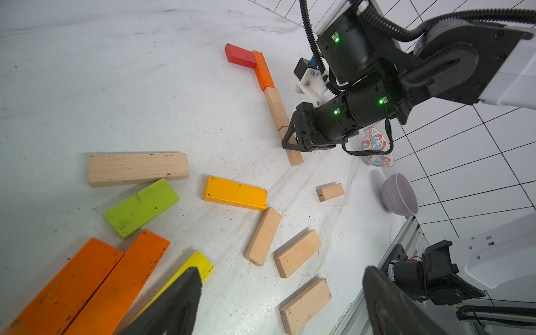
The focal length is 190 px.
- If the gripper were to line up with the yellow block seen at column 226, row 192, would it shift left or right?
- left
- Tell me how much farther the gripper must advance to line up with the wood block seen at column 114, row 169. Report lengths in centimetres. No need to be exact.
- approximately 11 centimetres
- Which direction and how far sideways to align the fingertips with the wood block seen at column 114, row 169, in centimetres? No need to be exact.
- left: 17 centimetres
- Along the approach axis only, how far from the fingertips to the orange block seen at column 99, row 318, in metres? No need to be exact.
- approximately 0.02 metres
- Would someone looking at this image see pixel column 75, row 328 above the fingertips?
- nope
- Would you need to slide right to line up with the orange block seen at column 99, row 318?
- nope
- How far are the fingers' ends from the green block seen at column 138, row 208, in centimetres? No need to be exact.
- approximately 17 centimetres
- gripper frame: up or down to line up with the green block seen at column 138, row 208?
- down
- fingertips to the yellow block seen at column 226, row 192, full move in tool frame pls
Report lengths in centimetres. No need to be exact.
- left: 7 centimetres, down: 5 centimetres and forward: 15 centimetres
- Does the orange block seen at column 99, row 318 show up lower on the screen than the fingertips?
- yep
